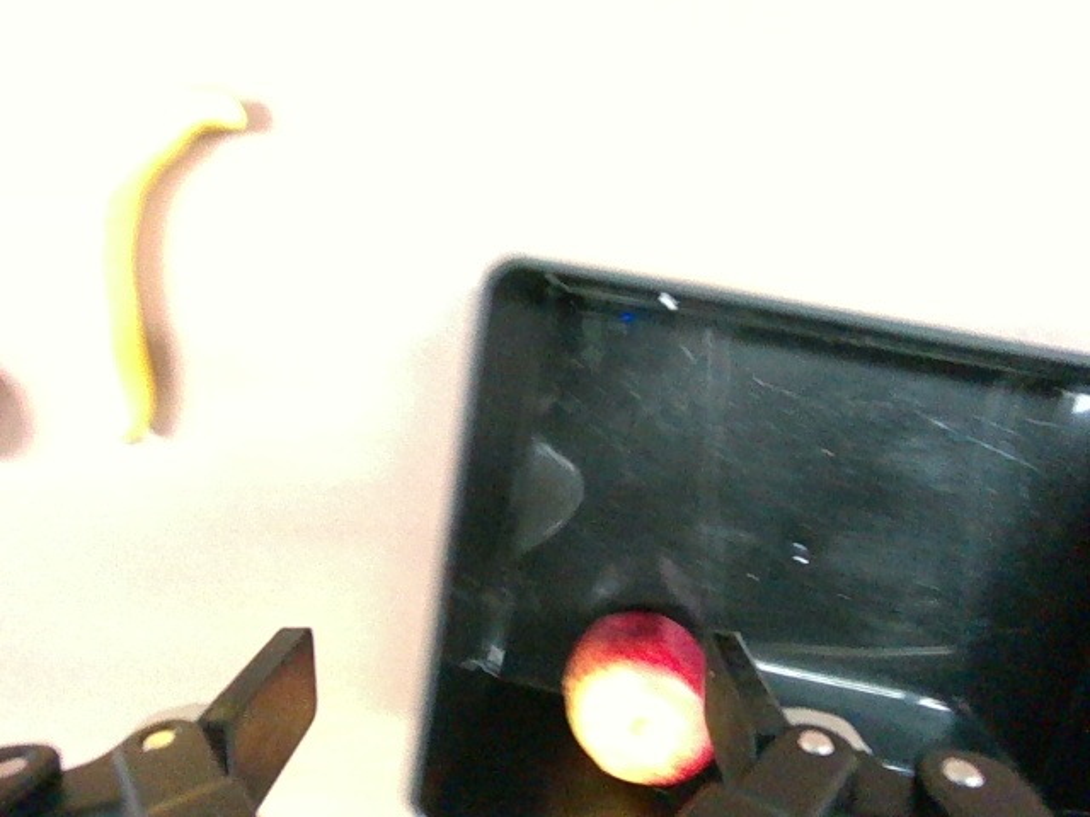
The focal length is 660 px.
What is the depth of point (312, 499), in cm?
36.9
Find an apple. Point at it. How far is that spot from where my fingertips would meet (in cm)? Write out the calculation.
Where the fingertips would meet: pixel (509, 665), depth ≈ 16.4 cm
Apple: pixel (634, 695), depth ≈ 29.2 cm
Ahead = object depth − fingertip depth = 29.2 − 16.4 = 12.8 cm
Right of the fingertips ≈ 4.8 cm
Down from the fingertips ≈ 6.2 cm
Distance = √(ahead² + right² + down²) = √(12.8² + 4.8² + 6.2²) = 15.0 cm
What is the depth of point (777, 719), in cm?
11.6
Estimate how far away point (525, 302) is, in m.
0.28
